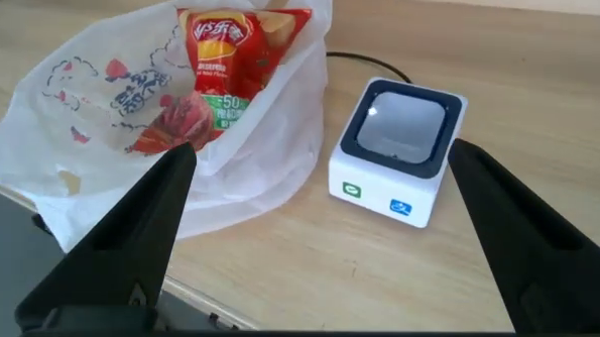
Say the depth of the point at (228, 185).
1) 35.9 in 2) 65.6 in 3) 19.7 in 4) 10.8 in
4)
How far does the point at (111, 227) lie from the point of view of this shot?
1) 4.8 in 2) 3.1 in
2)
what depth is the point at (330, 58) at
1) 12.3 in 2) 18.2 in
2)
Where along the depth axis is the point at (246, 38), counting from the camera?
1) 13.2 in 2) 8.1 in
1)
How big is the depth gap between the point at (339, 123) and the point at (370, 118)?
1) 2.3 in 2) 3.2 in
2)
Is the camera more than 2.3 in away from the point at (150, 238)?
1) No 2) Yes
2)
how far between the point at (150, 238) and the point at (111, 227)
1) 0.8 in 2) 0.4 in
2)
